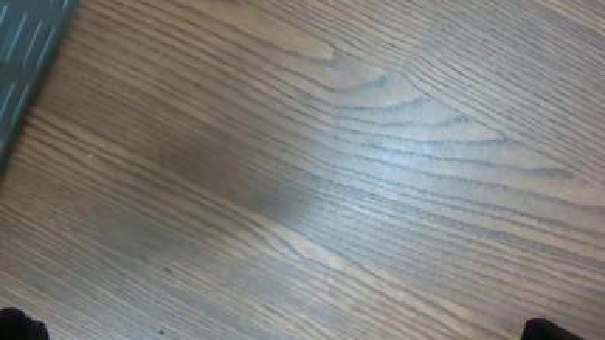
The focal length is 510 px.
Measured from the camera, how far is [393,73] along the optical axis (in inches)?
13.48

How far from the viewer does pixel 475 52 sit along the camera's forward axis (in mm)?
345

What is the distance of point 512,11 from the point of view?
0.34 m

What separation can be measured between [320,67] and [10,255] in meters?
0.25

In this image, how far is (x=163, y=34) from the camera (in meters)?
0.33

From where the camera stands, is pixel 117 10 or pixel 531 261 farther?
pixel 531 261

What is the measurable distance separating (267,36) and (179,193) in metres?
0.12

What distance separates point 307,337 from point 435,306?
9.1 centimetres

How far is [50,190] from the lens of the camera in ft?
1.09

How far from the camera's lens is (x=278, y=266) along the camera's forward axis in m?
0.35

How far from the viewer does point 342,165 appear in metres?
0.34

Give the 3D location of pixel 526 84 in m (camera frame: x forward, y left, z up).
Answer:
(0.350, -0.152, 0.058)

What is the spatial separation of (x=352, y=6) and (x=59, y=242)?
255 mm

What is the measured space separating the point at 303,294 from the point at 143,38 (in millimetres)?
205

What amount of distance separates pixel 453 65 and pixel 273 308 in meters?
0.21

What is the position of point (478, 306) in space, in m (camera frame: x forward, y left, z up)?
(0.361, -0.123, -0.096)

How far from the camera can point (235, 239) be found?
1.130ft

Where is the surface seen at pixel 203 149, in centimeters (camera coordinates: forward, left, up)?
(33.8, 6.7, 1.4)

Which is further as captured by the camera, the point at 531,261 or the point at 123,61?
the point at 531,261

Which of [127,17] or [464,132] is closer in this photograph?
[127,17]

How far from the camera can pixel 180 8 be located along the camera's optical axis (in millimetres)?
329
